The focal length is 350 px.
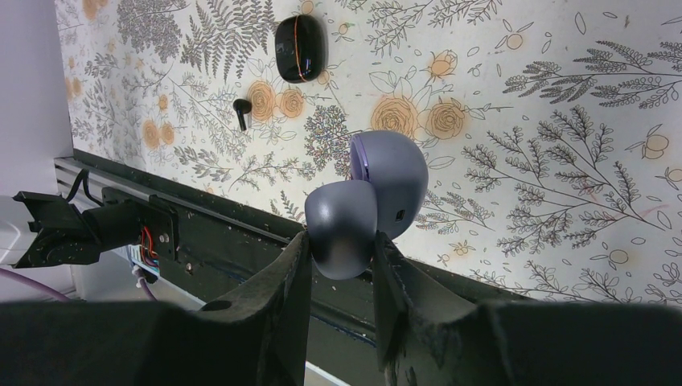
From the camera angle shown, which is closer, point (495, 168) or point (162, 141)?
point (495, 168)

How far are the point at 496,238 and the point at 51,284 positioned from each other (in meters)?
0.862

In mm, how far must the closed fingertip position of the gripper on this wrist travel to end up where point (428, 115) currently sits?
149

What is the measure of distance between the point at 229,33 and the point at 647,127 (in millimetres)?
353

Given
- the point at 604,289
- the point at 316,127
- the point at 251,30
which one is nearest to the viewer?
the point at 604,289

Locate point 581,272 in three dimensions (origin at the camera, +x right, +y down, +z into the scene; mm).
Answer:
(153, 49, 223)

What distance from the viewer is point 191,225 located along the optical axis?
1.485ft

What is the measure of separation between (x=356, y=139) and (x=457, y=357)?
10.1 centimetres

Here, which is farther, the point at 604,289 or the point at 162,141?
the point at 162,141

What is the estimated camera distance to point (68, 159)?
2.157 feet

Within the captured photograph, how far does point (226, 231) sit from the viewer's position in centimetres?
41.5

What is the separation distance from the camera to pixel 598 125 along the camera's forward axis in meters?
0.204

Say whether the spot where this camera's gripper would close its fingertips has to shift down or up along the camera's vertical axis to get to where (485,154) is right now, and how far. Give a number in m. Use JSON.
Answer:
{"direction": "up", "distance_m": 0.048}

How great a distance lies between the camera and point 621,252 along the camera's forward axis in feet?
0.687

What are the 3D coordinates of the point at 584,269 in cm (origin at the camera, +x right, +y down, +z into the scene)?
(15.5, 4.7, 22.2)

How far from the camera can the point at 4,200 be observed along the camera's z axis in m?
0.375

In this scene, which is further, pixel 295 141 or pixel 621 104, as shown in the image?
pixel 295 141

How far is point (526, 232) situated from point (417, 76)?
0.443 ft

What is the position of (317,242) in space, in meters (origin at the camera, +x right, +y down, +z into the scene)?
(-0.010, 0.016, 0.123)

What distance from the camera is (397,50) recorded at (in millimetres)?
261

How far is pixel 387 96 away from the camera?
0.273m

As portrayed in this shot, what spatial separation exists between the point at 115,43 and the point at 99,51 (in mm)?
49

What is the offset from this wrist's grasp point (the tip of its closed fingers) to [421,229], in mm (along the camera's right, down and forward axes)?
(63, 8, 129)

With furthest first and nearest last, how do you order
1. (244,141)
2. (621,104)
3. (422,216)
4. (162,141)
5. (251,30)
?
(162,141) > (244,141) > (251,30) > (422,216) > (621,104)

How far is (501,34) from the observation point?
0.730ft

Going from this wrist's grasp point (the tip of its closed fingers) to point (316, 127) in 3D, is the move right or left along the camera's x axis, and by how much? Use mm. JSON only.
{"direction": "left", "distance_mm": 24}

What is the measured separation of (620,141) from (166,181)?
0.487m
